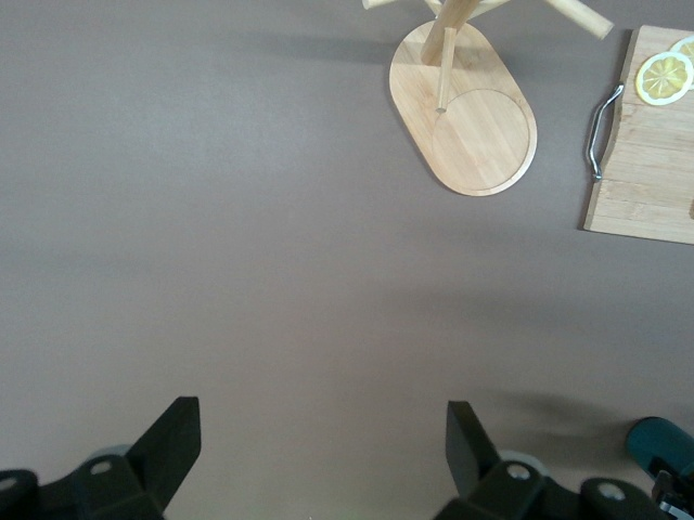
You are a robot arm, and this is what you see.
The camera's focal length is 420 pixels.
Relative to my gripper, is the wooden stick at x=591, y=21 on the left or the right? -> Right
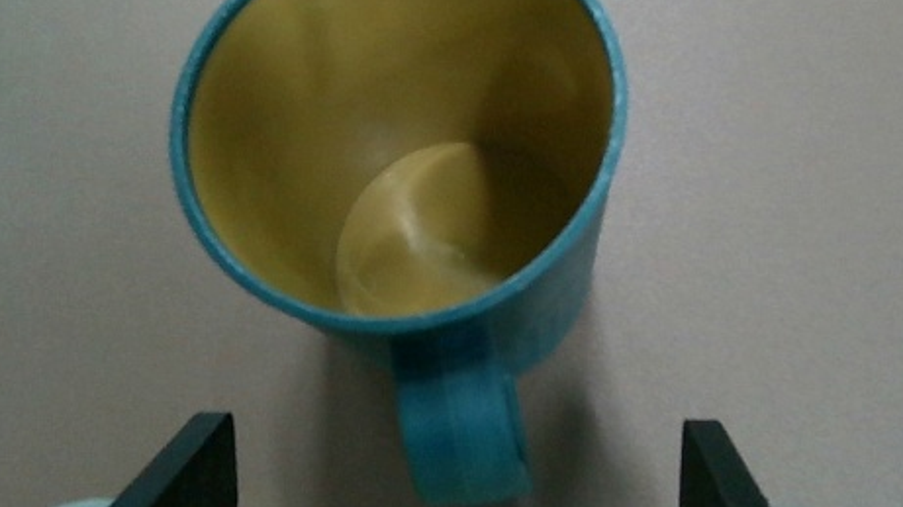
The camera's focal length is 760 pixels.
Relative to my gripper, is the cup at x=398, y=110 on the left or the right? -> Left
